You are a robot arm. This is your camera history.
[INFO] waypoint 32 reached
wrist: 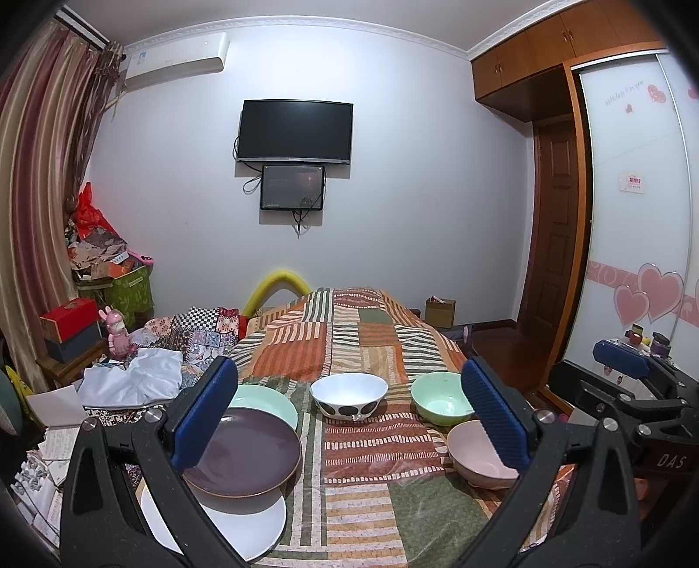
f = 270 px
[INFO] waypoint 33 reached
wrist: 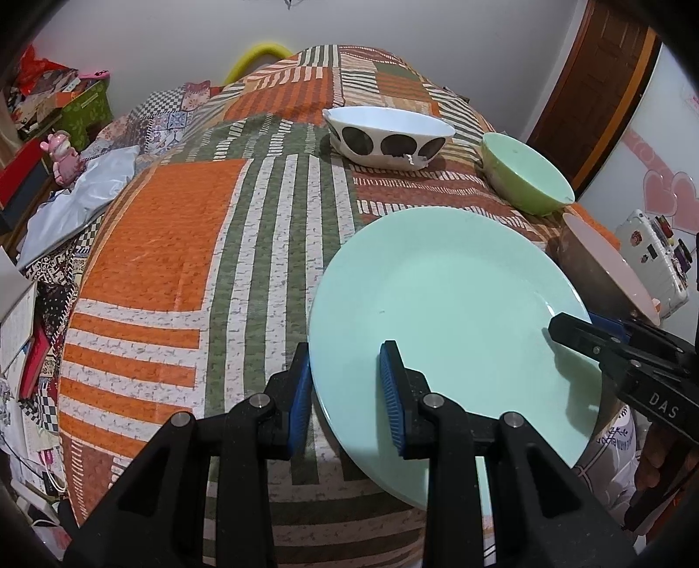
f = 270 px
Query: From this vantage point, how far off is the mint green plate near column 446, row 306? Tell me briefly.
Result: Depth: 5.8 inches.
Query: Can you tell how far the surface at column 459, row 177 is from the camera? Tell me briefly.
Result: The camera is 10.3 inches from the surface at column 459, row 177.
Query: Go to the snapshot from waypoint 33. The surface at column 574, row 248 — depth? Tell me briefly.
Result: About 6.5 inches.
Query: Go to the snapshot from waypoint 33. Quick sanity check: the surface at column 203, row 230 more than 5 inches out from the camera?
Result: yep
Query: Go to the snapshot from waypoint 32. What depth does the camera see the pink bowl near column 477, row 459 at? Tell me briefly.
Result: Roughly 12.6 inches from the viewpoint.
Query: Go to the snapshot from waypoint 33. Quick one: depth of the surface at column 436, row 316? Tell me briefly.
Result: The depth is 5.6 inches.
